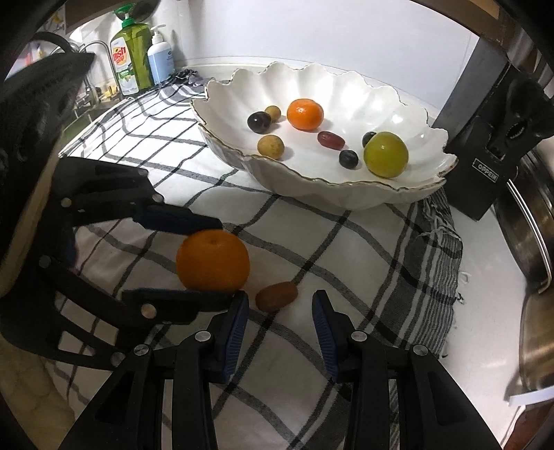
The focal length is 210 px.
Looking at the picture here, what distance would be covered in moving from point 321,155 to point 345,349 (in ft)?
0.644

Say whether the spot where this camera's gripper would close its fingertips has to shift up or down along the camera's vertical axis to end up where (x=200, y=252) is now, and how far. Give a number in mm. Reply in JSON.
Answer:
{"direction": "up", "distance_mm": 29}

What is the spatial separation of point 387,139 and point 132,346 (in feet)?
0.800

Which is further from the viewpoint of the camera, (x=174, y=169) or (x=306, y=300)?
(x=174, y=169)

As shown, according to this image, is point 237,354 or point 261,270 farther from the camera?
point 261,270

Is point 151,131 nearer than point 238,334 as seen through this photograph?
No

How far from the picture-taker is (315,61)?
11.37 inches

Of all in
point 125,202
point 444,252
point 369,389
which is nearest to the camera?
point 369,389

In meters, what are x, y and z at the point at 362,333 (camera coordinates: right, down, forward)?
(0.034, 0.039, 0.077)

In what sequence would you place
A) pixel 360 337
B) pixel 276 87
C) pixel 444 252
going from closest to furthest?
pixel 360 337 < pixel 444 252 < pixel 276 87

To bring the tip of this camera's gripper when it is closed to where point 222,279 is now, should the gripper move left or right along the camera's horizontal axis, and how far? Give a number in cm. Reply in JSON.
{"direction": "left", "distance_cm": 3.3}

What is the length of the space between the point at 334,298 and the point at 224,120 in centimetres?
21.2

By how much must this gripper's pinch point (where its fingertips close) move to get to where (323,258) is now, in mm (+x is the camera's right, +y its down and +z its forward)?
(32, -21, 32)

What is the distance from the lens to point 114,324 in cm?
6.5

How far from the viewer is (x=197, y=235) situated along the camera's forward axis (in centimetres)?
12.2

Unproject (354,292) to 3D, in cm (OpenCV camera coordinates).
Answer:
(5.4, 4.0, 14.8)

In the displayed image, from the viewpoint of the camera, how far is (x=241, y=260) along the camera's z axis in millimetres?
123

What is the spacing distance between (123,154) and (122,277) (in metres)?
0.206

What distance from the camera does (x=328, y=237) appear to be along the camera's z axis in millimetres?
172

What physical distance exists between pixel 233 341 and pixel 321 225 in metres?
0.123

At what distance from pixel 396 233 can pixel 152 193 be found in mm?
199

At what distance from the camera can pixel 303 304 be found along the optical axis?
143 mm

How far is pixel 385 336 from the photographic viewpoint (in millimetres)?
130

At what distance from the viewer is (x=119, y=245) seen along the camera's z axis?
15.9 centimetres

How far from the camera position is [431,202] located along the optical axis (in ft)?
0.628

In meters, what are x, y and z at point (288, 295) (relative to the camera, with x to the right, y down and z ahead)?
(0.005, 0.037, 0.135)

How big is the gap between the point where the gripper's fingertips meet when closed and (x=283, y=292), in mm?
7
